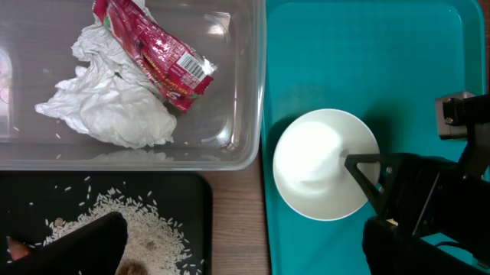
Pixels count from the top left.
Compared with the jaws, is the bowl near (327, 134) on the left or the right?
Right

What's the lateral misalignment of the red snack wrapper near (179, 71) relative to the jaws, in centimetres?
7.0 cm left

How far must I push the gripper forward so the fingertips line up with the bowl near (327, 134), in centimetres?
20.6 cm

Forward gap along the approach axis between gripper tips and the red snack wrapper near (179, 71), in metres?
0.195 m

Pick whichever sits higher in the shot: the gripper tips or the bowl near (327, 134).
The bowl near (327, 134)

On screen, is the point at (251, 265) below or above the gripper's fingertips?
Below

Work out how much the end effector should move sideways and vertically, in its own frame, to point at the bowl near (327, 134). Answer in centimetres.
10.0 cm right / 5.8 cm down

